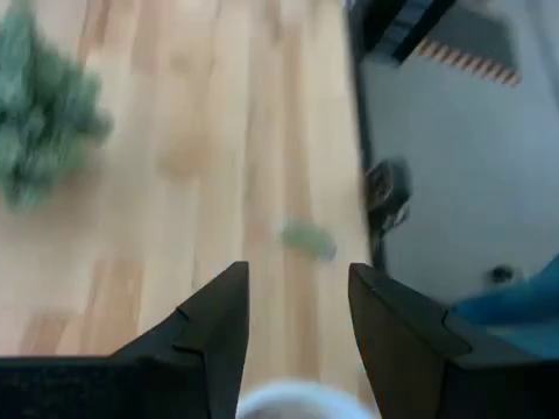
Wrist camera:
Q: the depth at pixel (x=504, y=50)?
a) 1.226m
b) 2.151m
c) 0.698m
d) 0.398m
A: b
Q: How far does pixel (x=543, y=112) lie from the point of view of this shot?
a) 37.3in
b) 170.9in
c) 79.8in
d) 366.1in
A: c
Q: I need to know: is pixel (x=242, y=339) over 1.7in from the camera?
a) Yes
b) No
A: a
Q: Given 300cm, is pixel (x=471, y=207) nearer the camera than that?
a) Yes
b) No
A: a
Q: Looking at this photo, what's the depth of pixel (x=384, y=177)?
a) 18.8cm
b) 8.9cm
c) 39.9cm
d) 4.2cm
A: c
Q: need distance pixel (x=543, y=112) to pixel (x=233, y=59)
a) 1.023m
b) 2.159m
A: b
